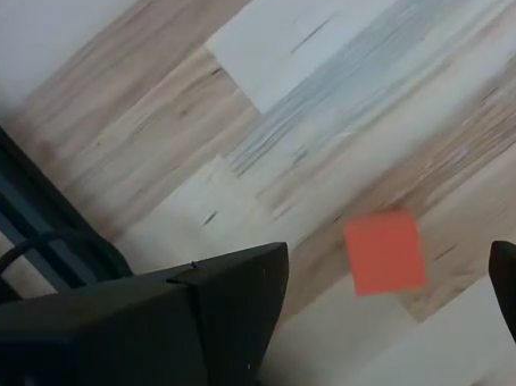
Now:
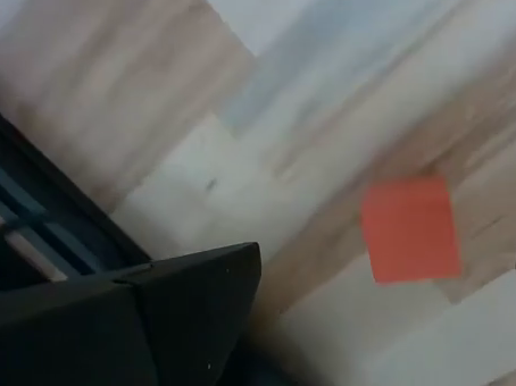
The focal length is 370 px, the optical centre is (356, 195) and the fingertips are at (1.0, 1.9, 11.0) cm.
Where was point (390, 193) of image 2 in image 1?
[367, 223]
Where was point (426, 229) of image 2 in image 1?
[398, 248]
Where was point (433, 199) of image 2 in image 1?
[405, 226]
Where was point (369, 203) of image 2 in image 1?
[354, 230]
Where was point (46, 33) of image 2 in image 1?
[80, 88]
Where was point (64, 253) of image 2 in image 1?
[65, 274]
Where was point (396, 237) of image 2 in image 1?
[375, 254]
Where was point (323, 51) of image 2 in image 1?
[317, 111]
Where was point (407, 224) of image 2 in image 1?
[383, 244]
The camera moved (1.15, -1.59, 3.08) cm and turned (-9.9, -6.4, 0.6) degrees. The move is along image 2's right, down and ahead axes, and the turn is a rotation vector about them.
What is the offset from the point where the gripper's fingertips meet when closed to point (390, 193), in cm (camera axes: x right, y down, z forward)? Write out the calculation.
Match in image 1: (367, 223)
Lens distortion: small
Corrected for the turn = (367, 223) rotated by (9.9, 6.4, -0.6) degrees = (409, 158)
Disparity in y = 158 - 193 = -35 px
Pixels from centre = 158 - 195 = -37 px
Depth = (focal length * move down - pixels from centre * move ahead) / disparity = (370 * (-1.59) - (-37) * 3.08) / (-35) = (-588.3 - (-113.96)) / (-35) = -474.34 / (-35) = 13.6 cm
Right of the camera = (x - centre x) * depth / focal length = (390 - 356) * 13.6 / 370 = 1.2 cm
Down from the camera = (y - centre y) * depth / focal length = (193 - 195) * 13.6 / 370 = -0.1 cm
From the fingertips = (right, down, depth) - fingertips = (1.2, -0.1, 13.6) - (1.0, 1.9, 11.0) = (0.2, -2.0, 2.6) cm
If I closed now, would that point be between the fingertips? no
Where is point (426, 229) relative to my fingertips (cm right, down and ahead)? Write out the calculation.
Match in image 1: (398, 248)
Lens distortion: small
Corrected for the turn = (398, 248) rotated by (9.9, 6.4, -0.6) degrees = (440, 183)
Disparity in y = 183 - 229 = -46 px
Pixels from centre = 183 - 195 = -12 px
Depth = (focal length * move down - pixels from centre * move ahead) / disparity = (370 * (-1.59) - (-12) * 3.08) / (-46) = (-588.3 - (-36.96)) / (-46) = -551.34 / (-46) = 12.0 cm
Right of the camera = (x - centre x) * depth / focal length = (426 - 356) * 12.0 / 370 = 2.3 cm
Down from the camera = (y - centre y) * depth / focal length = (229 - 195) * 12.0 / 370 = 1.1 cm
From the fingertips = (right, down, depth) - fingertips = (2.3, 1.1, 12.0) - (1.0, 1.9, 11.0) = (1.3, -0.8, 1.0) cm
If I closed now, would that point be between the fingertips? maybe
